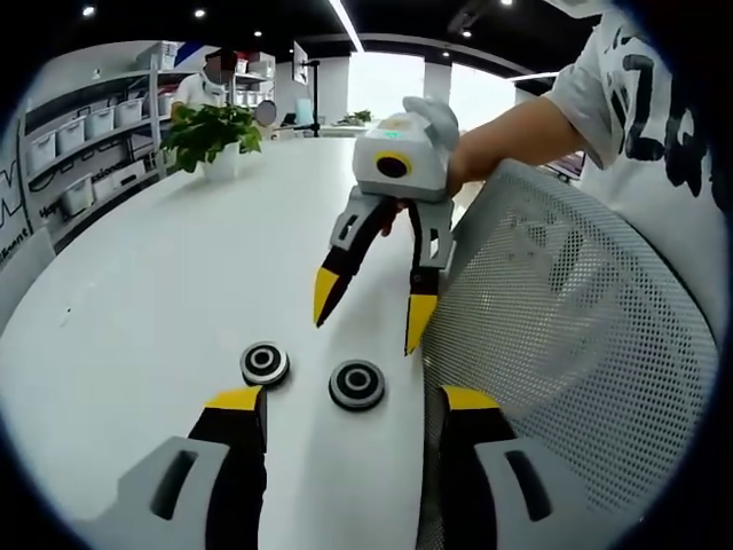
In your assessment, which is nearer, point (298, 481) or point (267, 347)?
point (298, 481)

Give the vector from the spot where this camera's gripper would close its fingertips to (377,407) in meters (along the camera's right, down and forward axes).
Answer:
(0.009, 0.044, 0.060)

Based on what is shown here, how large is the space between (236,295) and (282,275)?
6.4 centimetres

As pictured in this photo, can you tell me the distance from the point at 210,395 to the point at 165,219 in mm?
527

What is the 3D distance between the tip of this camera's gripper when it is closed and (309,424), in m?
0.082

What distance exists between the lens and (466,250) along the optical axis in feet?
0.861

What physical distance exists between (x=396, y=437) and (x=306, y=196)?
1.666 ft

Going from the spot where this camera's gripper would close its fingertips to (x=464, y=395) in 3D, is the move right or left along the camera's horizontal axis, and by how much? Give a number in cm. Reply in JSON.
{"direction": "right", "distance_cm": 4.1}

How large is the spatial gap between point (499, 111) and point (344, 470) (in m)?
6.036

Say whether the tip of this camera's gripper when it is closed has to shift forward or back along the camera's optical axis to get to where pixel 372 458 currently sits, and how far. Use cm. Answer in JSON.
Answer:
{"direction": "forward", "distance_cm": 2.5}

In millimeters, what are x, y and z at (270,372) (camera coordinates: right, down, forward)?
(-72, 75, 174)

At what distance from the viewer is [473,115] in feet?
13.035

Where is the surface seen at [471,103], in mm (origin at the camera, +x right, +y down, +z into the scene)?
(2350, -3767, 3827)

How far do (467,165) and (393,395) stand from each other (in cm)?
25.3

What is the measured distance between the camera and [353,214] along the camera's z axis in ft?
0.694

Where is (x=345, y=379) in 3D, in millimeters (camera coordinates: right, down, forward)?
(-13, 77, 176)

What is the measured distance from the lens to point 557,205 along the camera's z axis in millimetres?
155

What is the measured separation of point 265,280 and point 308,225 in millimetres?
157

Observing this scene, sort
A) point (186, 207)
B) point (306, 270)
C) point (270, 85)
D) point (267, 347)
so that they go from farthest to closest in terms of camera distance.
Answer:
point (270, 85) → point (186, 207) → point (306, 270) → point (267, 347)

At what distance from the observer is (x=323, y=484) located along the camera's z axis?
0.123 m

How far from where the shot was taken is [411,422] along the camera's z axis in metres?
0.166

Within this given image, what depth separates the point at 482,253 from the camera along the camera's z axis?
0.237 m

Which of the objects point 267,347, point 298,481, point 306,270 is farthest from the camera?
point 306,270

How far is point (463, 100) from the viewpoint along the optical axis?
3831 millimetres

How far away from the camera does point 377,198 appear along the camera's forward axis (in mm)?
209

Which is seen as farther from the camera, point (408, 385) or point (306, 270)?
point (306, 270)

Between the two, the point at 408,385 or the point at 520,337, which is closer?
the point at 520,337
